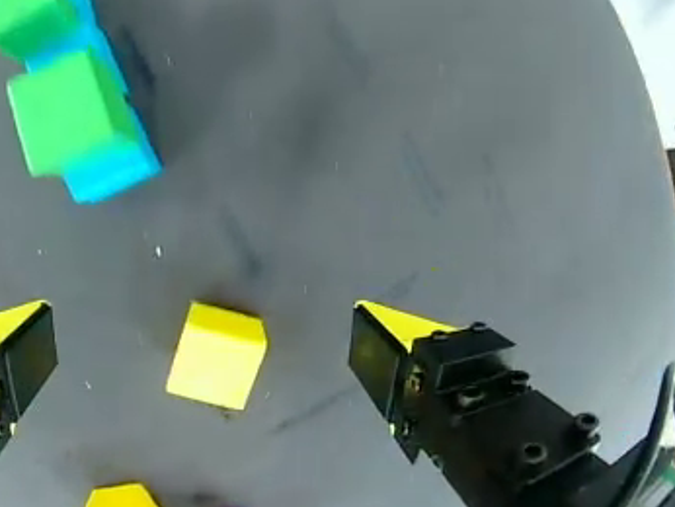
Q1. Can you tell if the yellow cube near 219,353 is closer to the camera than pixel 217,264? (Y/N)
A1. Y

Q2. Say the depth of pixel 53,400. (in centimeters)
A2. 15.7

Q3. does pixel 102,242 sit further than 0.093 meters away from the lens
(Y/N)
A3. Y

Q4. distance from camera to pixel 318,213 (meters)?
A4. 0.173

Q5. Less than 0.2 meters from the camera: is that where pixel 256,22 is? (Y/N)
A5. Y

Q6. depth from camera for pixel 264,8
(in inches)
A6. 6.1

